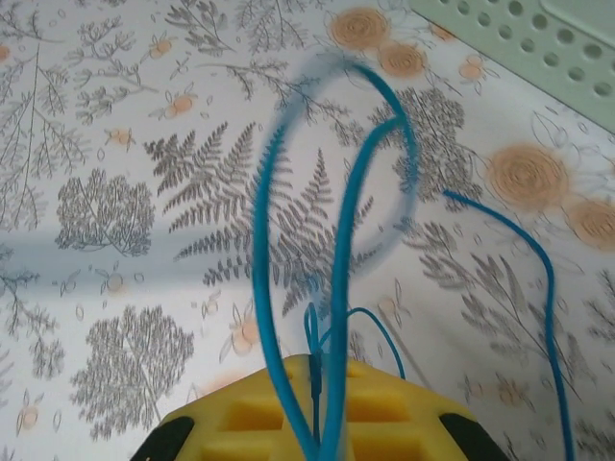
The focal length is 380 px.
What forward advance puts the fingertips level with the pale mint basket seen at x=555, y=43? about 14cm
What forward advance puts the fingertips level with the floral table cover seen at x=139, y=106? about 19cm
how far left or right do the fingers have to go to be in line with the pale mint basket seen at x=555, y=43 13cm right
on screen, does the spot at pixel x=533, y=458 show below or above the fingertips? below
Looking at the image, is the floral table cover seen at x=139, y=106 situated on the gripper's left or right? left
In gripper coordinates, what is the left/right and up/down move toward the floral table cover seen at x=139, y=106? 11cm left, 4cm up
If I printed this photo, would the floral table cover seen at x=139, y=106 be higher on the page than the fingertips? yes
